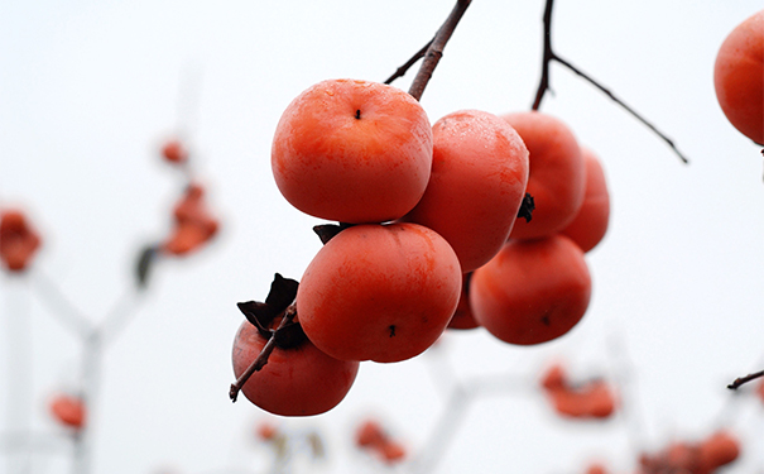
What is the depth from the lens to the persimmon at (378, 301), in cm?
130.2
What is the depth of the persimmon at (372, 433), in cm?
474.6
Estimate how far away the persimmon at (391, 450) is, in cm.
467.9
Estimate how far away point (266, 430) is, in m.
4.07
